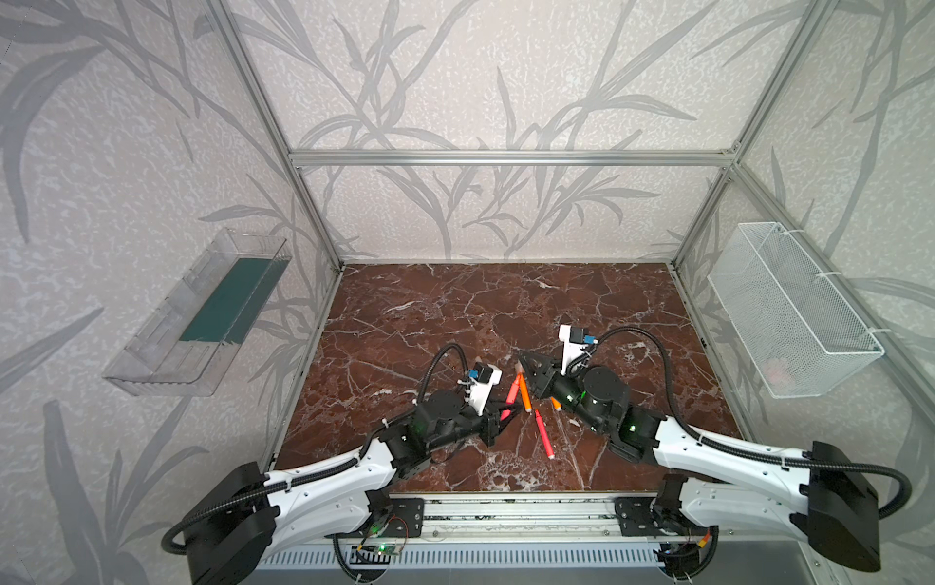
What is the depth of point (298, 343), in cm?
105.3
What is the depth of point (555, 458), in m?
0.83
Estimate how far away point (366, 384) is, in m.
0.95
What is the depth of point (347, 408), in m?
0.91
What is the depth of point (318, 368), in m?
0.98
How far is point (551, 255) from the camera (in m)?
1.27
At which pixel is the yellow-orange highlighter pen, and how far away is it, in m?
(527, 402), 0.907 m
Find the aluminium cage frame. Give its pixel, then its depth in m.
(334, 255), 1.226 m
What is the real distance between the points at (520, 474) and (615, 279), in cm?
69.2
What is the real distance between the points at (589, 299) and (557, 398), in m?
0.56
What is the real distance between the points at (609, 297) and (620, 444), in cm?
64.7
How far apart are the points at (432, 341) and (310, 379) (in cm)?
33.7
